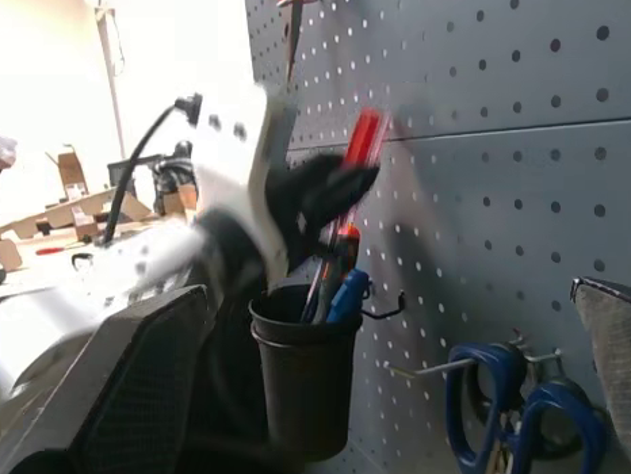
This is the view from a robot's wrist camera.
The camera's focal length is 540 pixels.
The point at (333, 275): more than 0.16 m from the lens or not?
yes
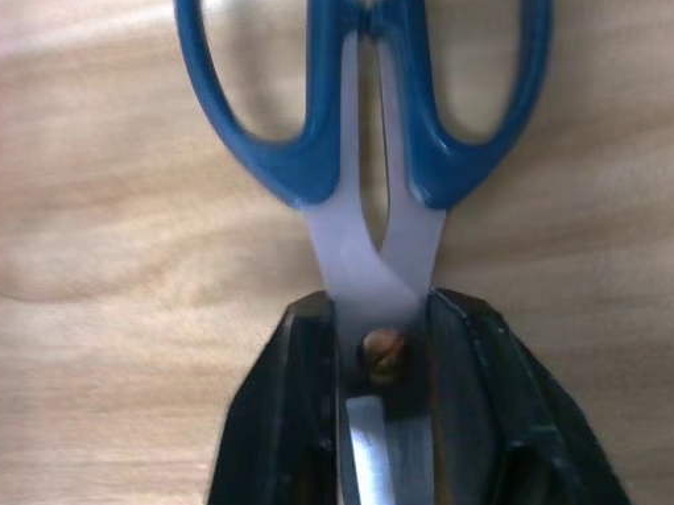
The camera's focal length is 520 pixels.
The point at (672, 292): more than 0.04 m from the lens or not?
yes
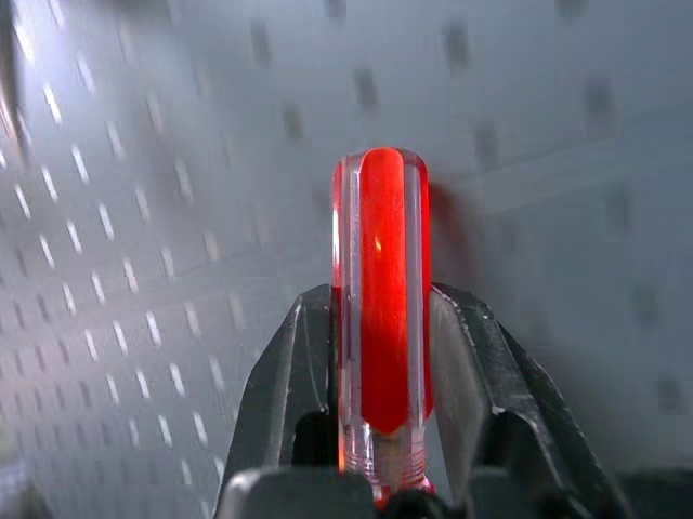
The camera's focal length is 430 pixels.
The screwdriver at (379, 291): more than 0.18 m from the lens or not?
no
